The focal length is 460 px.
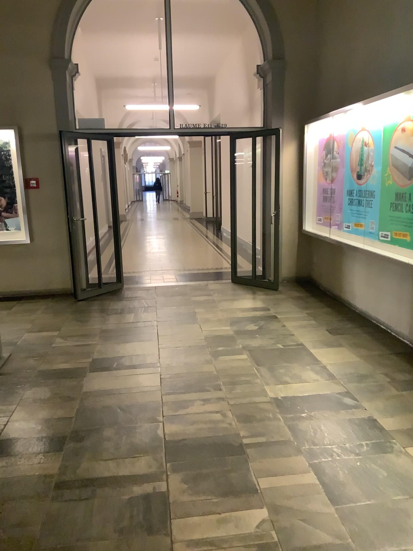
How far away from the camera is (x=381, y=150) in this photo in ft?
14.2

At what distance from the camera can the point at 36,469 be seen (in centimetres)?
247

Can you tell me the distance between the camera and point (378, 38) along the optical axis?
169 inches

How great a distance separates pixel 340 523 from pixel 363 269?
3182 millimetres

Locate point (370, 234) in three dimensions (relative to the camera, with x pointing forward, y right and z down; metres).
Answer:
(4.61, 1.66, -0.35)

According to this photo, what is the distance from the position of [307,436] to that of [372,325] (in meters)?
2.25

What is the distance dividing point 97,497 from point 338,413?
1.58 m

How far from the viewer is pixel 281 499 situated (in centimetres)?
220

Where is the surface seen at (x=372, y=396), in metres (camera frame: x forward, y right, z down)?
(3.18, 1.16, 0.88)

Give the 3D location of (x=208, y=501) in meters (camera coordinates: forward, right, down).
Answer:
(2.19, 0.01, 1.11)

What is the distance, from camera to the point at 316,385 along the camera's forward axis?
3375mm

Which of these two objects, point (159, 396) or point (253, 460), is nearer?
point (253, 460)

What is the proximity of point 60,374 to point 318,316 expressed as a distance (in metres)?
2.74

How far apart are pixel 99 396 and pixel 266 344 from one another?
5.39ft

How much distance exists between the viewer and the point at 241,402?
315 cm

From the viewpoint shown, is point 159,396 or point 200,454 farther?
point 159,396

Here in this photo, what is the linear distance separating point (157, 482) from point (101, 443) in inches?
20.2

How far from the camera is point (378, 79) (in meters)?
4.30

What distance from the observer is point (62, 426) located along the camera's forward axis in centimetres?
289

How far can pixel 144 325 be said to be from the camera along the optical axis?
16.0ft
